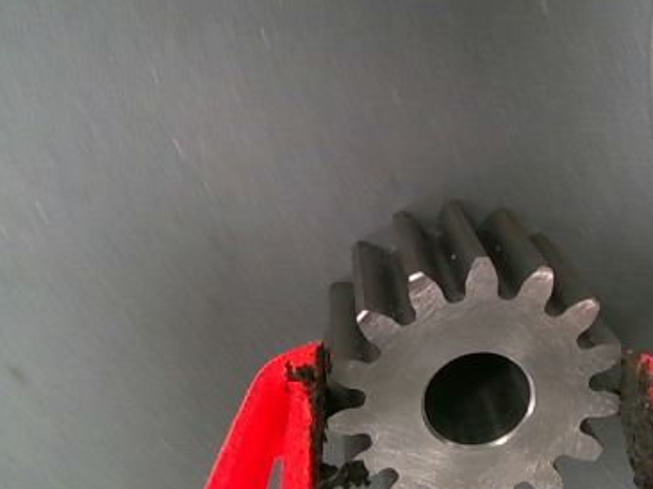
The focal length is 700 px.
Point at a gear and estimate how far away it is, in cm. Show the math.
Position in the image: (454, 331)
Edges: (368, 436), (573, 280)
Size in pixels = sqrt((573 - 368)^2 + (436 - 280)^2) = 258 px
Actual size: about 3.6 cm
Distance from the camera = focal length * actual size / size in pixels = 700 * 3.6 / 258 = 9.8 cm
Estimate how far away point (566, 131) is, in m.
0.12
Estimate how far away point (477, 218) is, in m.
0.12
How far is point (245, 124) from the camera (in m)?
0.11
